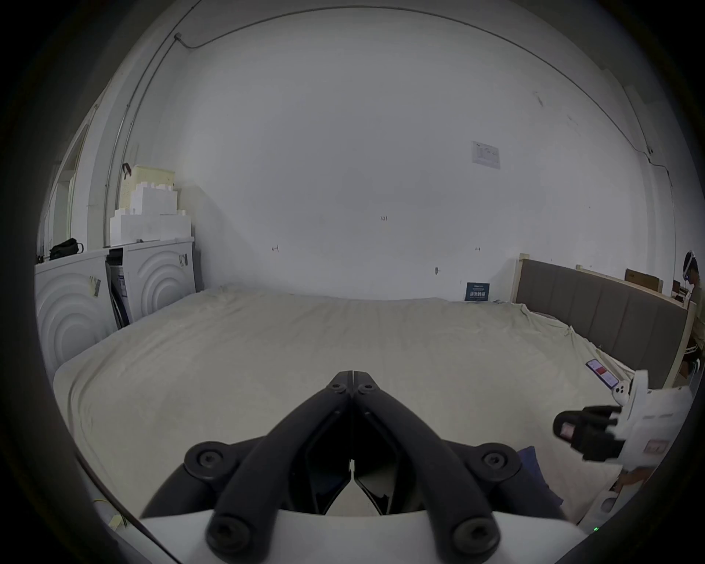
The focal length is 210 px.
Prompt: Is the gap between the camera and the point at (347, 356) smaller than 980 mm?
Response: Yes.

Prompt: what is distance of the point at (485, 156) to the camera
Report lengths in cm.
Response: 99.8 cm.

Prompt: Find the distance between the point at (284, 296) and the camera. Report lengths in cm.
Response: 111.4 cm.

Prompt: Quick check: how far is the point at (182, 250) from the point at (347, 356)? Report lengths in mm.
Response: 1205 mm.

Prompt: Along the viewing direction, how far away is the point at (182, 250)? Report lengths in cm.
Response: 100.1 cm.

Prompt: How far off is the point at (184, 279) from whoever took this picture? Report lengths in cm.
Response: 104.1 cm.

